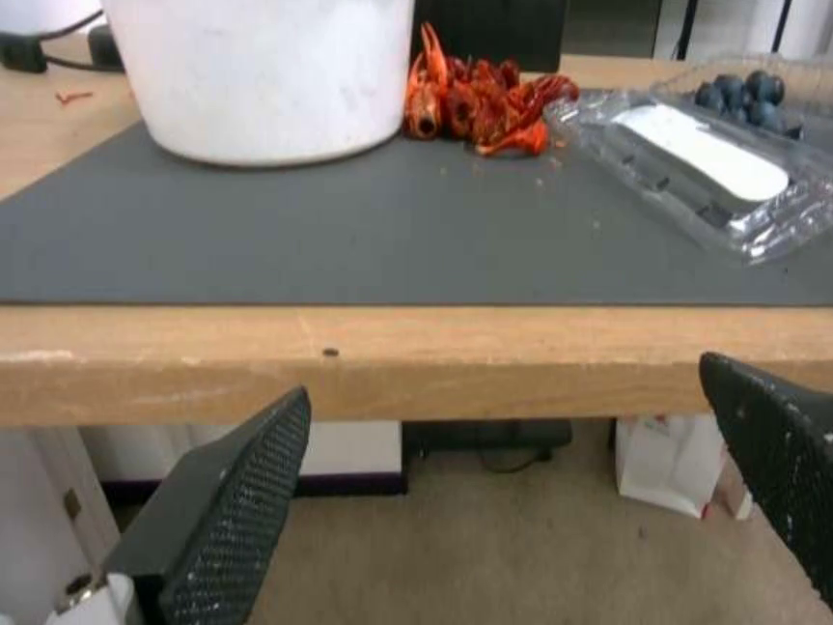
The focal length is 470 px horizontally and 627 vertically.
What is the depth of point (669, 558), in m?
1.052
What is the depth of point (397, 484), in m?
1.143
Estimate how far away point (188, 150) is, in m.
0.302
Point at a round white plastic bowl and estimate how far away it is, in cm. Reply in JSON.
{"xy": [246, 77], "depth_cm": 27.5}
